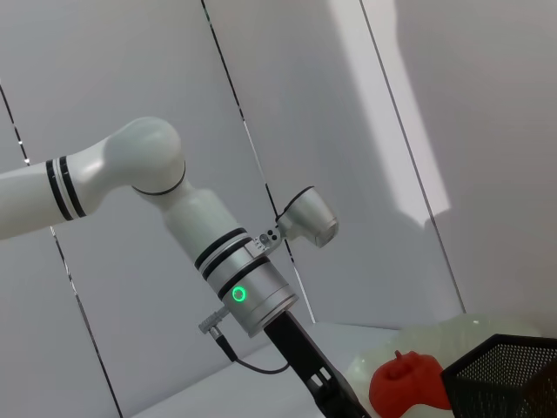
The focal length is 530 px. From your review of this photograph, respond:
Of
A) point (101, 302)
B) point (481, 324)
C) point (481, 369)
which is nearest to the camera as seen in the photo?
point (481, 369)

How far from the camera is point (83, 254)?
927 mm

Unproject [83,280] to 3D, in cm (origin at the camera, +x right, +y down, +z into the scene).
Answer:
(-34.9, 12.3, 92.4)

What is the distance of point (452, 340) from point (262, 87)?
1.869ft

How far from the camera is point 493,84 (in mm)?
598

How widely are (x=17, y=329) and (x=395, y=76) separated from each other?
0.709 m

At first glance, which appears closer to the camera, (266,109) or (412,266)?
(412,266)

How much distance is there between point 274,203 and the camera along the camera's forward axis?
1.076 meters

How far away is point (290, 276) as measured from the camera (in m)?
1.086

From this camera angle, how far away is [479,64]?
60.4 cm

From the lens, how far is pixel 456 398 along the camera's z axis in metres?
0.395

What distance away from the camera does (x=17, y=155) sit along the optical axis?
0.888 m

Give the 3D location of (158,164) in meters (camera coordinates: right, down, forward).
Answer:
(-0.106, -0.039, 0.445)

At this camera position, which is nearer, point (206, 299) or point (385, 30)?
point (385, 30)

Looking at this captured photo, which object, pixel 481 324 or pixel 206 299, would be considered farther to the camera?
pixel 206 299

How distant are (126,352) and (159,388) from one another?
0.299ft

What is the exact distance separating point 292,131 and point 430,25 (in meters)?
0.354

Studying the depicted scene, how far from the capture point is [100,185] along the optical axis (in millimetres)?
453

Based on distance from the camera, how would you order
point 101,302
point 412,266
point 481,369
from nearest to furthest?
point 481,369 → point 412,266 → point 101,302

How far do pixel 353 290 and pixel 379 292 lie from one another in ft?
0.223

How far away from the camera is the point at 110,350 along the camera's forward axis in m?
0.933

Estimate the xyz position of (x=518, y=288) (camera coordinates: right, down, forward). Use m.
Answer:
(0.287, 0.096, 0.653)

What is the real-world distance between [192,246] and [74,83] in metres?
0.595
